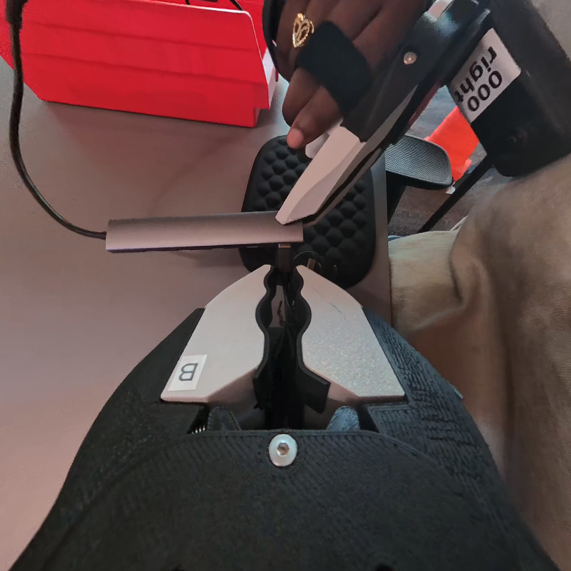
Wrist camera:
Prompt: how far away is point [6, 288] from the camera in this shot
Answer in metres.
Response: 0.193 metres

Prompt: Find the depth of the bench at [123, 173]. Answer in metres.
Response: 0.253 metres

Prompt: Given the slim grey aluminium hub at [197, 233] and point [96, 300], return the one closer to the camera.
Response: The slim grey aluminium hub at [197, 233]

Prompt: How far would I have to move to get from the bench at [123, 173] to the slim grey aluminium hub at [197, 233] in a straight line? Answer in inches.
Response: 7.5 inches

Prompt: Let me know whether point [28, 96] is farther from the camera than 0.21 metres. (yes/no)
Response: Yes

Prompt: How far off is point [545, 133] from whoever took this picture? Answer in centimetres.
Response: 13.0 centimetres

